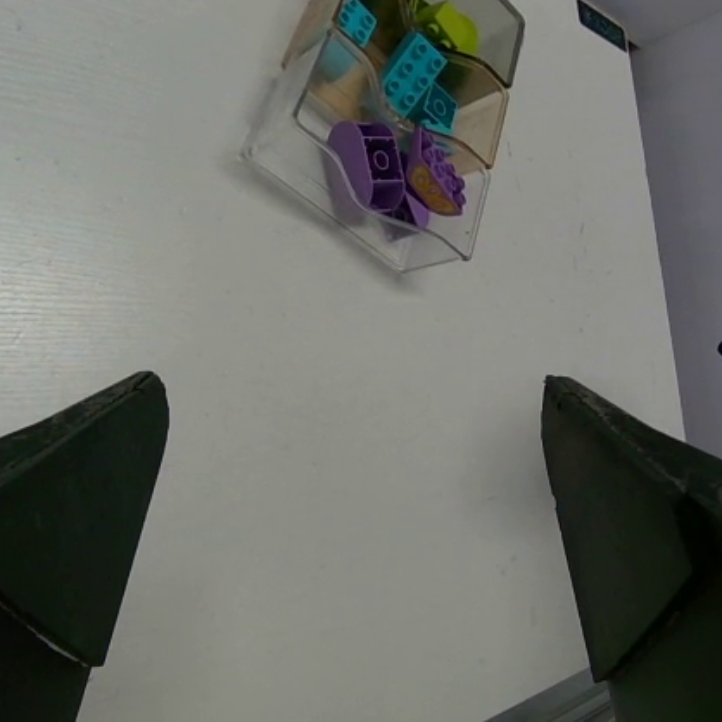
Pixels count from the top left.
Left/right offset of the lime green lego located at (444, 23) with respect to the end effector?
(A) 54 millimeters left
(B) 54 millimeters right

B

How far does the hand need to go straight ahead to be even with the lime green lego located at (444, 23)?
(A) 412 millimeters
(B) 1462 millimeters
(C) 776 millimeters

A

